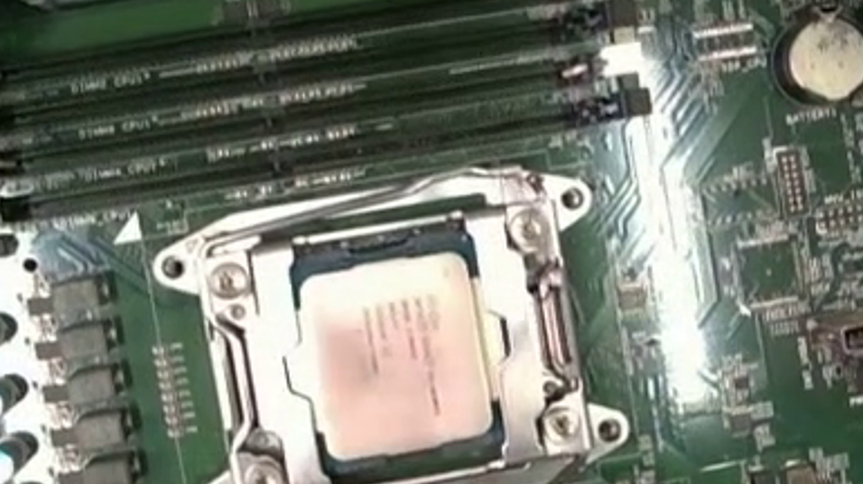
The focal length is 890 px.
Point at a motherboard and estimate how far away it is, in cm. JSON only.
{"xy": [117, 305], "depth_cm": 20.4}
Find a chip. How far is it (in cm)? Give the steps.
Position in the image: (391, 328)
Edges: (381, 262), (411, 450)
Apparent span = sqrt((411 - 381)**2 + (450 - 262)**2) = 190 px
Physical span ~ 4.3 cm
Depth = focal length * physical span / apparent span = 890 * 4.3 / 190 = 20.1 cm
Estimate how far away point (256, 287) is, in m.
0.201
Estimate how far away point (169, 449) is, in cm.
20.5
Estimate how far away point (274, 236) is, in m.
0.203
